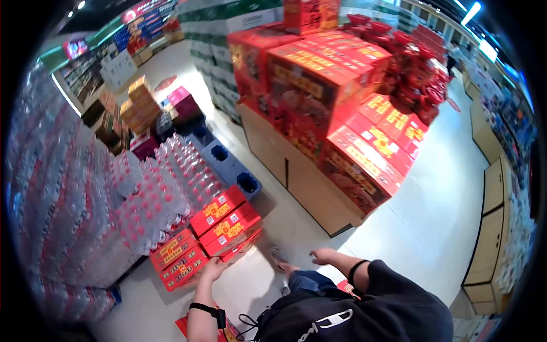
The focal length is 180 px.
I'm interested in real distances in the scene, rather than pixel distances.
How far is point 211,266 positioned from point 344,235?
1187 mm

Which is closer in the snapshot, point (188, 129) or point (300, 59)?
point (300, 59)

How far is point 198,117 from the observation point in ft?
6.103

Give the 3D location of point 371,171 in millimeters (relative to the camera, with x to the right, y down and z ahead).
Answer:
(387, -29, 632)

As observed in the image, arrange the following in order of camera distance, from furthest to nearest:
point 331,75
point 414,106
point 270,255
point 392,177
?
point 270,255, point 414,106, point 392,177, point 331,75

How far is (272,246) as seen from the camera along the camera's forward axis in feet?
4.392

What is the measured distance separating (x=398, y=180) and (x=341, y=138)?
32.1 centimetres

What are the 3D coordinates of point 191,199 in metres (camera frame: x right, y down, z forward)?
(-0.594, 0.148, 1.154)

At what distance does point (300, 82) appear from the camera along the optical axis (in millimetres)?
605

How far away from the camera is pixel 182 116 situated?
5.731 ft

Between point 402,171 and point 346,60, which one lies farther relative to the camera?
point 402,171

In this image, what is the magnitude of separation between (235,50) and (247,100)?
16.13 inches

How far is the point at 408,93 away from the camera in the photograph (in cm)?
82.5

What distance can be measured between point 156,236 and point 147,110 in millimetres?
1501

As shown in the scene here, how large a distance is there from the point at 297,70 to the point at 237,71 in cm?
60.2

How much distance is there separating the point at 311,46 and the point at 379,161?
59.8 cm

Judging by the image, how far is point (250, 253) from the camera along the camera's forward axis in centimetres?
135.6

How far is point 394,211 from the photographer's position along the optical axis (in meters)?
1.514

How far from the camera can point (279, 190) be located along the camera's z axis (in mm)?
1664

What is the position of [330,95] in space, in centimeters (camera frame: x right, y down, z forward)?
(19.3, -28.5, 53.6)

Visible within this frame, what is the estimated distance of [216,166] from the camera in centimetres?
161.2

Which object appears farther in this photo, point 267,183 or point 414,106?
point 267,183

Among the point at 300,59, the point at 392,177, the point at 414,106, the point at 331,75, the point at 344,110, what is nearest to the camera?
the point at 331,75
